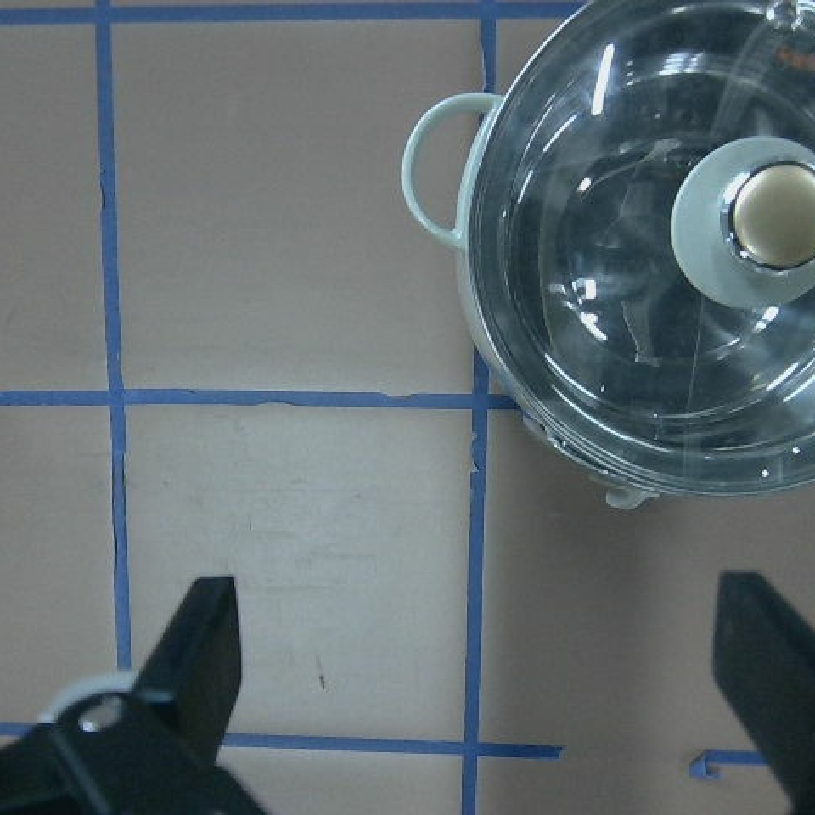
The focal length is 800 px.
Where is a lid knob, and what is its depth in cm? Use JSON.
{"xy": [783, 211], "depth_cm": 29.7}
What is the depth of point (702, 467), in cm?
37.5
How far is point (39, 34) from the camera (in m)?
0.494
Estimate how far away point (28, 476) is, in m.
0.531
